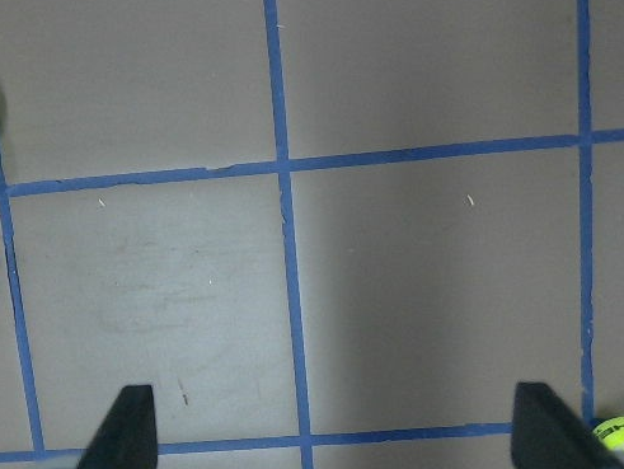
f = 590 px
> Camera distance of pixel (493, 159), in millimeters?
491 millimeters
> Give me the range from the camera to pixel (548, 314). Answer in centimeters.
49.2 centimeters
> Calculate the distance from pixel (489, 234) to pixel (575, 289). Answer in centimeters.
8.2 centimeters
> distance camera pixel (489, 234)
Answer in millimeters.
493 millimeters
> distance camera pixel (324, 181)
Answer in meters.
0.494 meters
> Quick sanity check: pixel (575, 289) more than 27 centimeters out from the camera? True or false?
True
